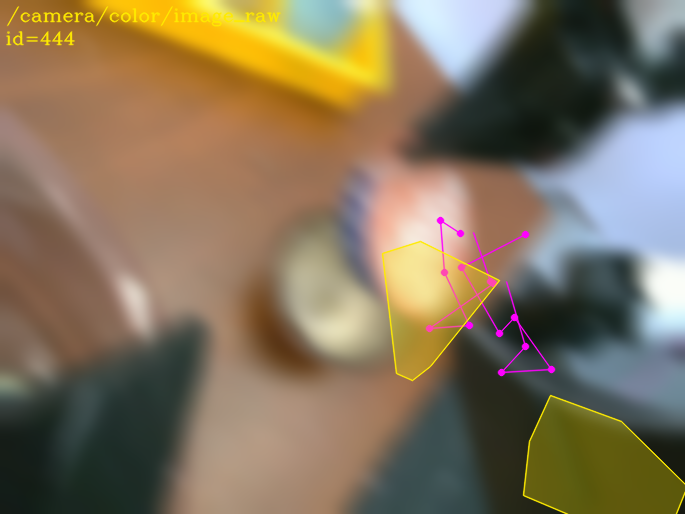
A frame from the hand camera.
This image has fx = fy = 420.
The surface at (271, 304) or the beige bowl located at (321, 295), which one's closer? surface at (271, 304)
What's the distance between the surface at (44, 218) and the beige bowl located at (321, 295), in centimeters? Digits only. 24.3
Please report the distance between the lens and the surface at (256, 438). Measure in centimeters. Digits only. 32.0
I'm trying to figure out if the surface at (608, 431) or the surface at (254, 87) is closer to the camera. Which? surface at (608, 431)
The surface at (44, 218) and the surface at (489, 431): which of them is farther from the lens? surface at (44, 218)
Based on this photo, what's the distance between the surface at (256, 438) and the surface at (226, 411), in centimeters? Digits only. 3.1
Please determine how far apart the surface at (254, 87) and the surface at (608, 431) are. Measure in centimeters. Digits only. 45.5
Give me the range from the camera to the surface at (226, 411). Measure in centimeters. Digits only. 31.7
